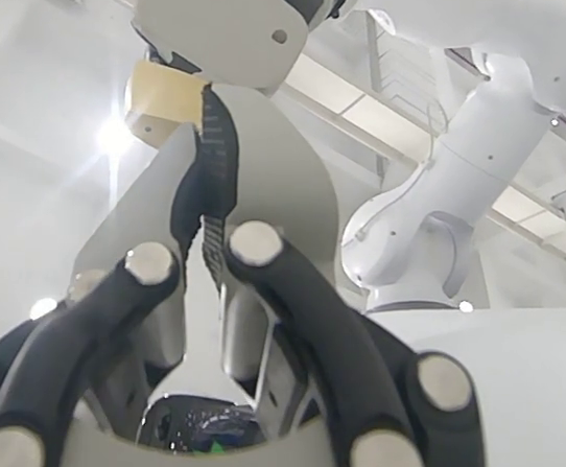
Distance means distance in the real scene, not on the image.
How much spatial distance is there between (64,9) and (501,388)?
536.5 centimetres

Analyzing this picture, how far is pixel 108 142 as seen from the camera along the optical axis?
4727mm

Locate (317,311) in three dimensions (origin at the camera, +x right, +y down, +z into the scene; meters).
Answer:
(0.005, 0.012, 0.083)

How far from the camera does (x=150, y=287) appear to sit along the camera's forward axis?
8.5 cm

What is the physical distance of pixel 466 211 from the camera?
60.4 cm

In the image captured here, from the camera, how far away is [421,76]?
20.229ft

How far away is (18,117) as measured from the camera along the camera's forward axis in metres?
4.274

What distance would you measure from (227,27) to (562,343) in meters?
0.382

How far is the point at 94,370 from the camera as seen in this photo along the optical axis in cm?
7.7

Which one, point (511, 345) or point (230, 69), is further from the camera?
point (511, 345)

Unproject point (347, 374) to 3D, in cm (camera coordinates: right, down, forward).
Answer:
(0.9, 1.9, 7.7)

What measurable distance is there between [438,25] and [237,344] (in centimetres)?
37.9

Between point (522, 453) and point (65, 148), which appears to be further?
point (65, 148)

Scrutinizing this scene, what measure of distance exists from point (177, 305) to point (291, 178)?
3.4 centimetres

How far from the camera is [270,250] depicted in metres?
0.086

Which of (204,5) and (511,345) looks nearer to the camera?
(204,5)

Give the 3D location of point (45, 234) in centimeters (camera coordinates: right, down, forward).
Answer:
(-210.0, 3.5, 432.1)

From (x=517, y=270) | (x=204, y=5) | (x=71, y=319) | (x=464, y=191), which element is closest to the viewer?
(x=71, y=319)

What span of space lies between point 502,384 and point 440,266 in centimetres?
21.2

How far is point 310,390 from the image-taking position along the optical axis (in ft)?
0.266

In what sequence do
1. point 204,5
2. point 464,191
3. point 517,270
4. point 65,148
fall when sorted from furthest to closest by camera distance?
point 517,270, point 65,148, point 464,191, point 204,5

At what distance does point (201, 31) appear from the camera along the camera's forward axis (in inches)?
6.20

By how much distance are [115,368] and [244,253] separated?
0.028 meters
